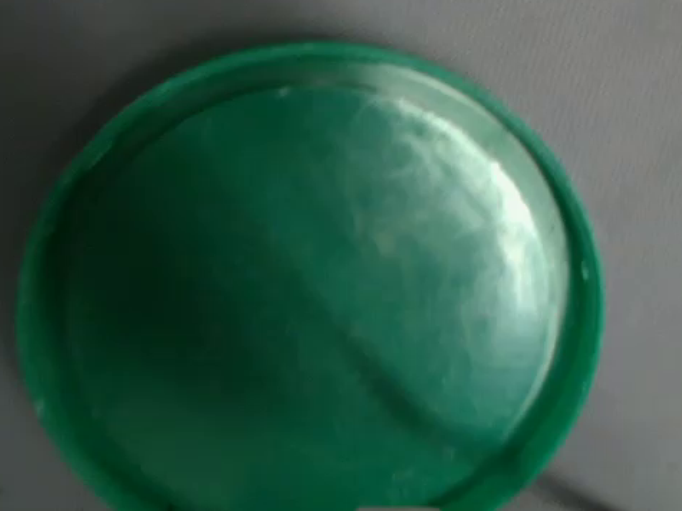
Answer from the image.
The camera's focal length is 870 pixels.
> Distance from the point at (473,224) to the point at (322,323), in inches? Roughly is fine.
1 in
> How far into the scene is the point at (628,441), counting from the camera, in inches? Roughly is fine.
6 in
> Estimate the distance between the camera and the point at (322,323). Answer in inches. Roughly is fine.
5 in
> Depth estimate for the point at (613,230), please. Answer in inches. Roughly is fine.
5 in
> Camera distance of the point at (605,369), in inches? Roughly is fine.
6 in
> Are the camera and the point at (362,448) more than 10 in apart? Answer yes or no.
no
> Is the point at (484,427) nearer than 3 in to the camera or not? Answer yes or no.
no
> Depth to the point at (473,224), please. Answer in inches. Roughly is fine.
5 in
